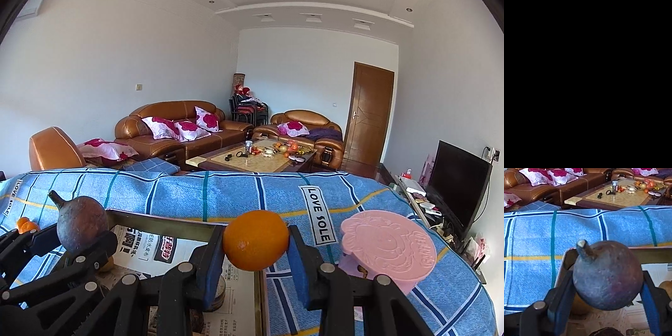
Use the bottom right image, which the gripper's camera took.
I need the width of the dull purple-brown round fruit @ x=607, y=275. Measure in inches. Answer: 1.8 inches.
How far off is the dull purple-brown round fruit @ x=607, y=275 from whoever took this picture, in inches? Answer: 3.4 inches.
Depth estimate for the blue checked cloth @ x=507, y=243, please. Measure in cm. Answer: 21.3 centimetres.
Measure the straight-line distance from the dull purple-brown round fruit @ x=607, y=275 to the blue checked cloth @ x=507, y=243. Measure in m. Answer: 0.199 metres.
